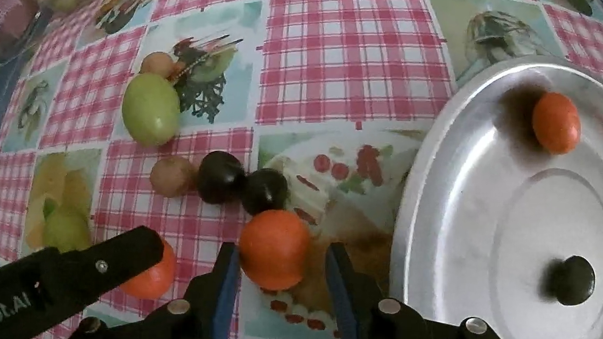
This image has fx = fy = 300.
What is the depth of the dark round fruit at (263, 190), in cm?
15.3
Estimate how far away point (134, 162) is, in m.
0.19
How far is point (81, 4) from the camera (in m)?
0.32
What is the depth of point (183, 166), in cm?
16.2
